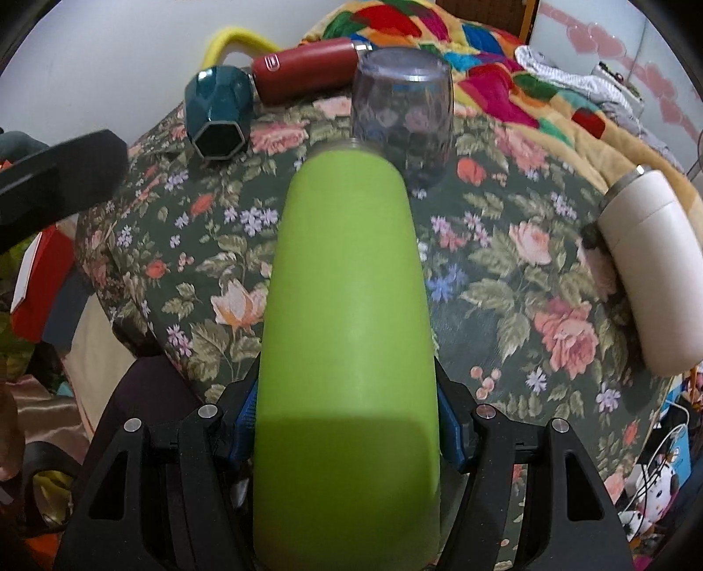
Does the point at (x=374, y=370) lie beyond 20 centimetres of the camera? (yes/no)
no

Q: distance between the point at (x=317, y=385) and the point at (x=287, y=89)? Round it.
27 centimetres

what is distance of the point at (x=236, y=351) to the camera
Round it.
14 centimetres

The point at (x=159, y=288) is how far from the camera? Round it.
16 centimetres

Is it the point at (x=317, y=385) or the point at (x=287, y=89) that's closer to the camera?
the point at (x=317, y=385)

